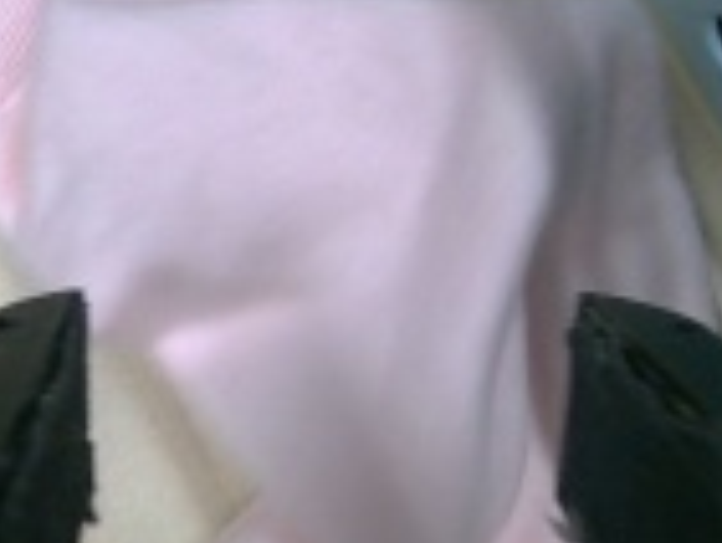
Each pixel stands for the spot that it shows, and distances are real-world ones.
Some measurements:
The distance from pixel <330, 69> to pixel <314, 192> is 2 cm.
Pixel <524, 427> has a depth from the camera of 17 cm.
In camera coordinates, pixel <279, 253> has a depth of 16 cm.
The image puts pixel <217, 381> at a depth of 16 cm.
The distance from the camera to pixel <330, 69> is 16 cm.
